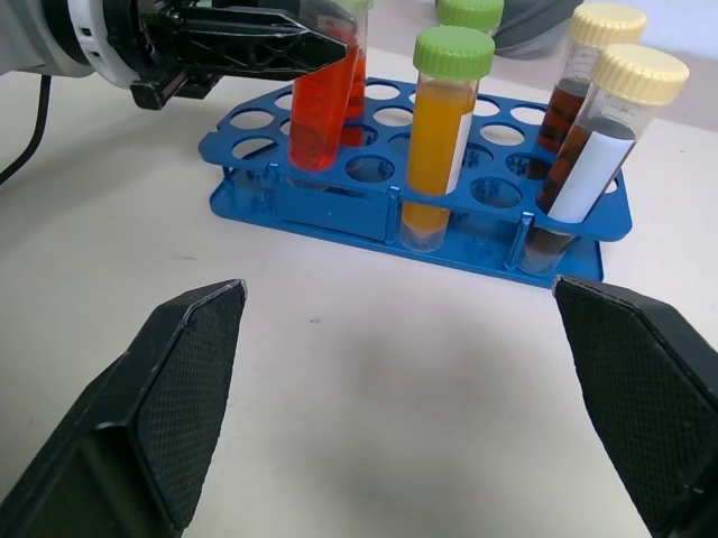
Operator: What is the depth value of the point at (599, 434)? A rough figure will do.
Robot: 83 mm
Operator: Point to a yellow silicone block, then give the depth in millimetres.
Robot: can't see any yellow silicone block
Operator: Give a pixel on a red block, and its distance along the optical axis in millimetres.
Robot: not in frame
